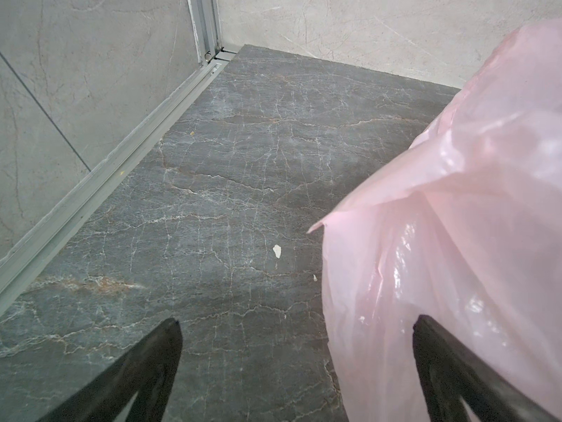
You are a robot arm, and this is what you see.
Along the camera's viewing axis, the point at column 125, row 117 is 31 cm out.
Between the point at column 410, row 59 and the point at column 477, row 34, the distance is 9 cm.
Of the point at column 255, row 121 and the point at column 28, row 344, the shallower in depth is the point at column 28, row 344.
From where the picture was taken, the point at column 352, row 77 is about 34 cm away.
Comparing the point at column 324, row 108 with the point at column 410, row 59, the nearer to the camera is the point at column 324, row 108.
